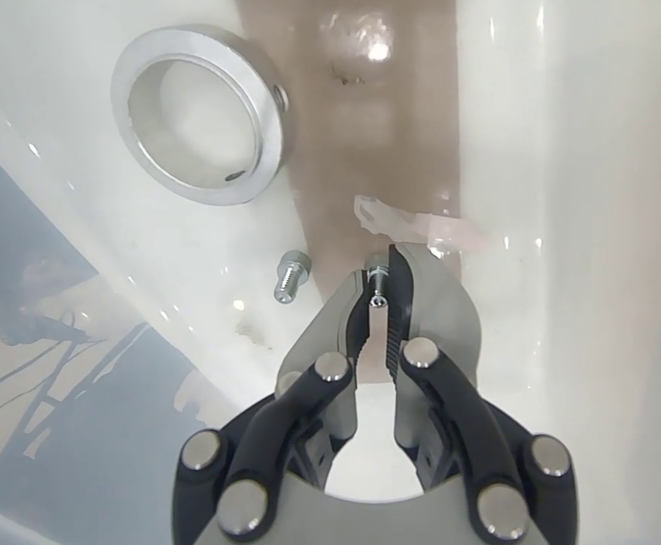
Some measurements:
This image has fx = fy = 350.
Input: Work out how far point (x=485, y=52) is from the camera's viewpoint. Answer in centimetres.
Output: About 9.2 cm.
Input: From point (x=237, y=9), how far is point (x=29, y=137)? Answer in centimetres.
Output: About 8.9 cm.
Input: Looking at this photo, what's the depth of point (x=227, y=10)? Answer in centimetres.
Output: About 9.4 cm.
